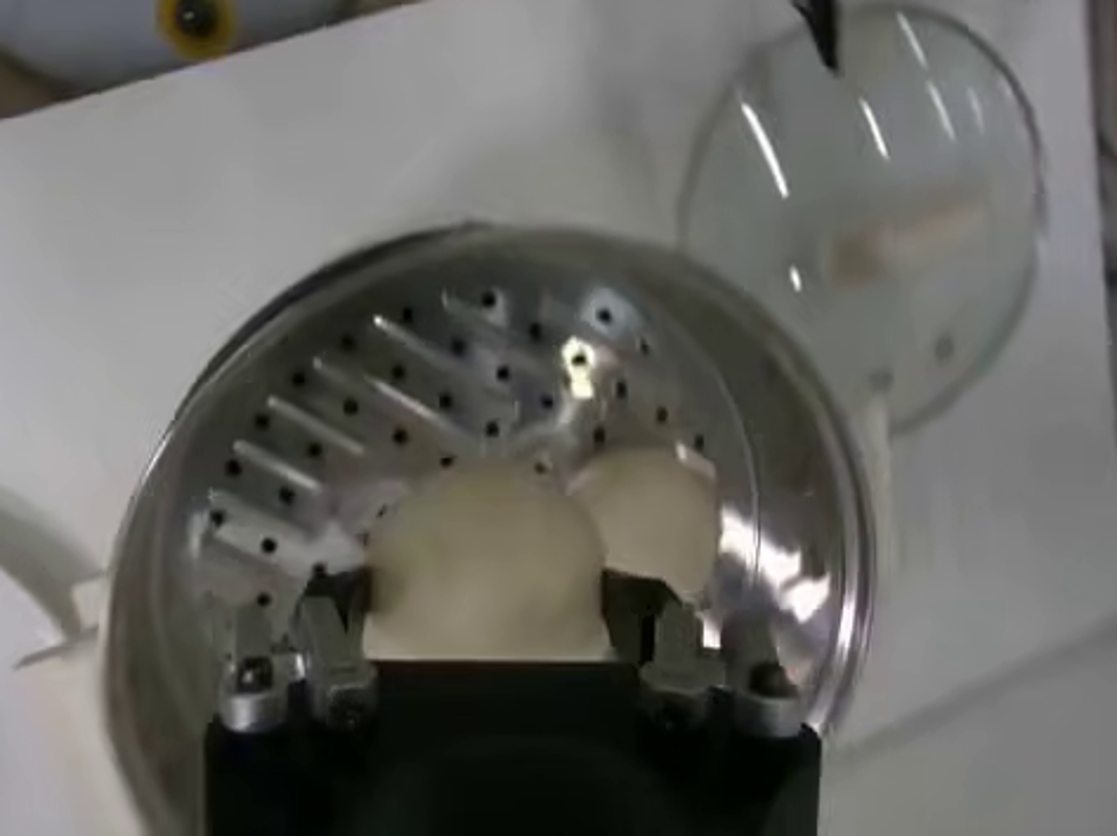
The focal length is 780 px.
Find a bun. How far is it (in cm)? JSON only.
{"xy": [657, 508], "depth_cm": 33.0}
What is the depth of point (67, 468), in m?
0.443
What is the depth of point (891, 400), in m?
0.552
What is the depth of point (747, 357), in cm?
29.6
